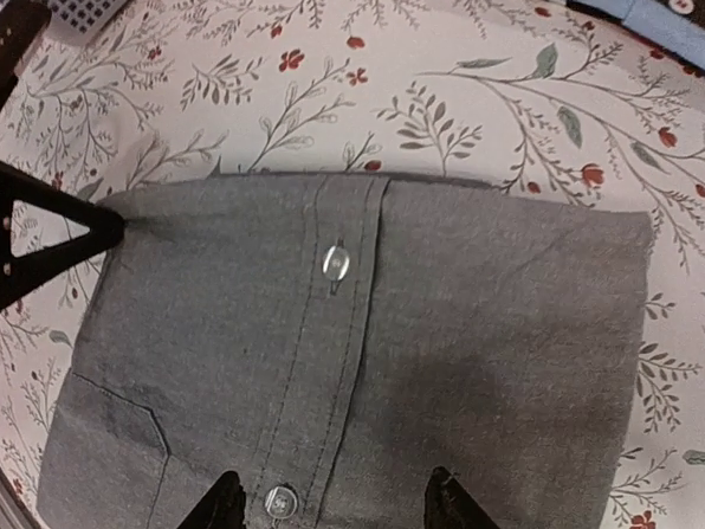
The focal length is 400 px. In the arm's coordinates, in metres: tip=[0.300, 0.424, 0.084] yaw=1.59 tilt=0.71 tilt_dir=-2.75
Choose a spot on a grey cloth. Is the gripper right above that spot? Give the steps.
Grey cloth: at (472, 346)
Spot straight below the gripper: (375, 447)
Offset right in the picture ≈ 0.038 m
Offset up in the picture ≈ 0.037 m
Picture right, in the arm's axes = (cos(yaw), sin(yaw)) = (cos(1.59), sin(1.59)) = (-0.019, 1.000)
Picture up, in the arm's axes = (-sin(yaw), cos(yaw)) = (-1.000, -0.019)
Move = offset right × picture right + offset up × picture up = 0.038 × (-0.019, 1.000) + 0.037 × (-1.000, -0.019) = (-0.038, 0.037) m
New position = tip + move = (0.300, 0.424) + (-0.038, 0.037) = (0.262, 0.461) m
Distance to move = √((-0.038)² + 0.037²) = 0.053 m
Lined up (within 0.02 m)? 0.053 ≥ 0.02, so no
